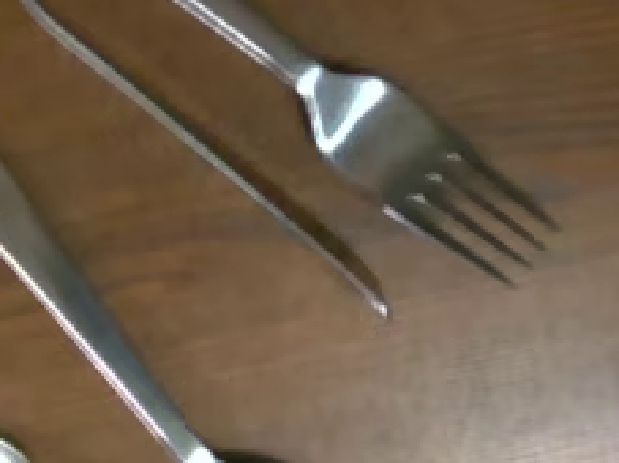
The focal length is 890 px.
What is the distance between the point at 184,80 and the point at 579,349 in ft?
0.429

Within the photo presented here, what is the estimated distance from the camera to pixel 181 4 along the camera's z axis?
0.727 feet

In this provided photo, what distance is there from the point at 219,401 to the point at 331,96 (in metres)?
0.086

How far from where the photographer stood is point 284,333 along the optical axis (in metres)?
0.238

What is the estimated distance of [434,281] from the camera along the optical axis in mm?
244

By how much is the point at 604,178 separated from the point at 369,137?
2.54 inches

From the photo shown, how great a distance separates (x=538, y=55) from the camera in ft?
0.792

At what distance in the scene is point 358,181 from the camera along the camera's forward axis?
0.236 metres

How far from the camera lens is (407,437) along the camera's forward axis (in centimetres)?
24.9

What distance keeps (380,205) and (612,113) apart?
0.065 m

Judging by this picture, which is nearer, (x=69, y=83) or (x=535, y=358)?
(x=69, y=83)

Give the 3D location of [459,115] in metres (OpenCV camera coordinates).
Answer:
(0.038, -0.029, 0.240)

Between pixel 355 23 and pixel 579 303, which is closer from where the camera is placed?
pixel 355 23

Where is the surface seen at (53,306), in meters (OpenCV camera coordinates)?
(-0.067, 0.019, 0.225)

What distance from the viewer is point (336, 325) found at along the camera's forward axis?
0.789 feet

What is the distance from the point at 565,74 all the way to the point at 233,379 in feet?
0.385

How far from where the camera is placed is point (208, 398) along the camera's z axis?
236mm

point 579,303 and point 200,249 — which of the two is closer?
point 200,249

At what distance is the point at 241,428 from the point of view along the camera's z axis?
0.785 feet

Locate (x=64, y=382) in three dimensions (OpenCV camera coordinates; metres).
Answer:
(-0.065, 0.040, 0.228)
